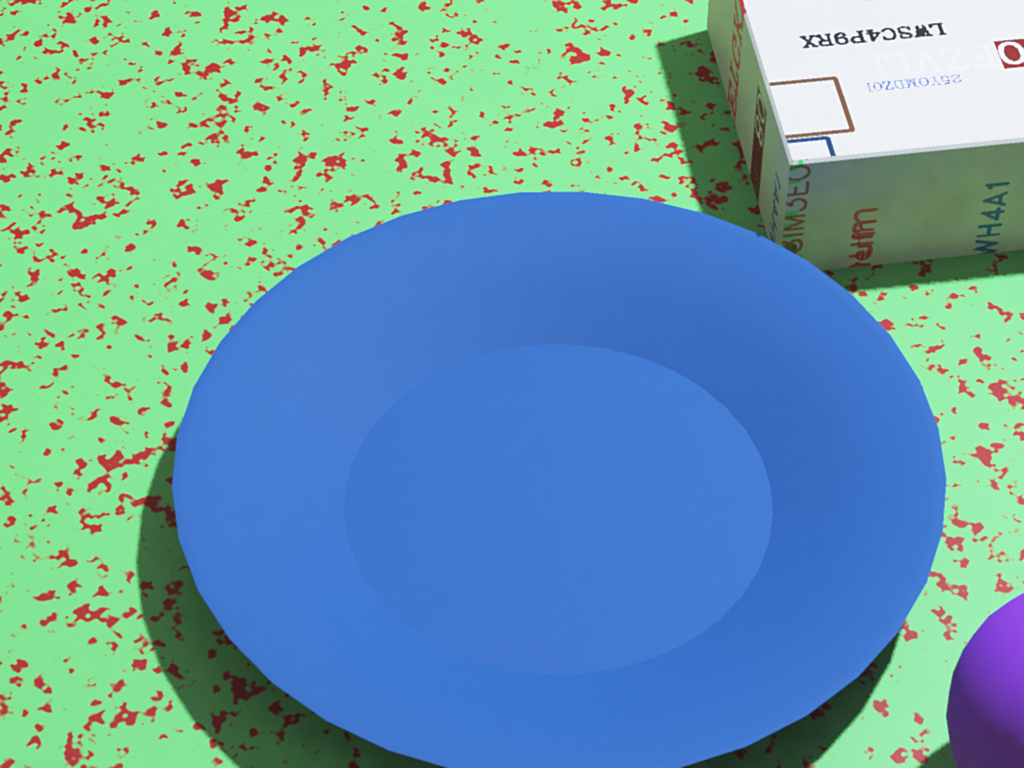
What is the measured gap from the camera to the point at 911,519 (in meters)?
0.59

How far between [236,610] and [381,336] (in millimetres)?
94

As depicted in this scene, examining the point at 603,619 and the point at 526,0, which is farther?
the point at 526,0

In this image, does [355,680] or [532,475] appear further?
[532,475]

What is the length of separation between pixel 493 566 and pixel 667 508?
43mm

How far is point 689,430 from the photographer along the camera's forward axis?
62.8 centimetres

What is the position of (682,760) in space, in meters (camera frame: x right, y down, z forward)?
(0.035, 0.078, 0.548)

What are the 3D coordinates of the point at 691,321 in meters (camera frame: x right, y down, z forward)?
(0.044, -0.015, 0.645)

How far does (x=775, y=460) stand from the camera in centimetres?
62.0

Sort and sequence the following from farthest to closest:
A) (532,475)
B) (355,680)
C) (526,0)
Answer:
(526,0) → (532,475) → (355,680)

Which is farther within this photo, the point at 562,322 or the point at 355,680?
the point at 562,322

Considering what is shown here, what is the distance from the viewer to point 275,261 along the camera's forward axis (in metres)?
0.67

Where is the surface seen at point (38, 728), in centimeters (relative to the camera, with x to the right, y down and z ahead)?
(-10.3, 7.5, 57.7)

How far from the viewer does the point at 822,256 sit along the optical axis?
665mm

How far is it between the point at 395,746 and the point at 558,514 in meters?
0.08

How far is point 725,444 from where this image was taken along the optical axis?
62.5 centimetres

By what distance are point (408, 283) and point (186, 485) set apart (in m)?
0.08

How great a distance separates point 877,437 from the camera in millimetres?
612

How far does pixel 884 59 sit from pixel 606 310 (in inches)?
3.76

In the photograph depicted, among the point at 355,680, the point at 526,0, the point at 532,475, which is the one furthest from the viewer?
the point at 526,0

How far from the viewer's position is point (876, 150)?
25.27 inches

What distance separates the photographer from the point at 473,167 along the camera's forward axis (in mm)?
696

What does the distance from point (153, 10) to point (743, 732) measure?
0.971 ft
